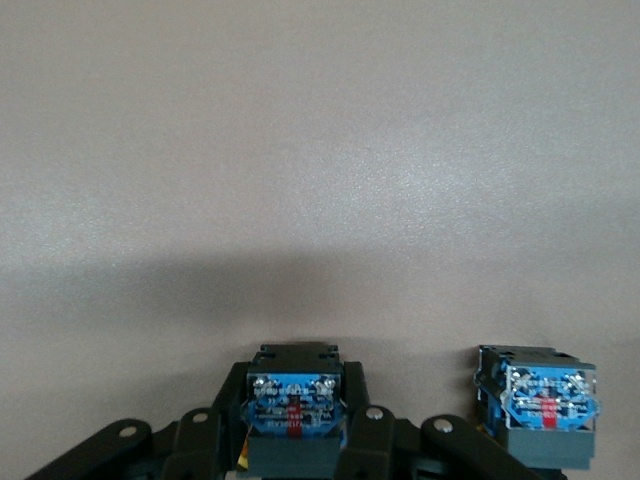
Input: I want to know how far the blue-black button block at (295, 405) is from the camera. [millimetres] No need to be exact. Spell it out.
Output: One hundred thirty-three millimetres
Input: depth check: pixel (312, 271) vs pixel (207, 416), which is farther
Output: Pixel (312, 271)
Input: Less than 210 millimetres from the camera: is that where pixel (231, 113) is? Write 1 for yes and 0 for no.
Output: 1
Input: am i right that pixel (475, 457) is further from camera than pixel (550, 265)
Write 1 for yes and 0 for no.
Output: 0
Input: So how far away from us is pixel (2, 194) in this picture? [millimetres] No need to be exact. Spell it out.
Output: One hundred sixty-seven millimetres
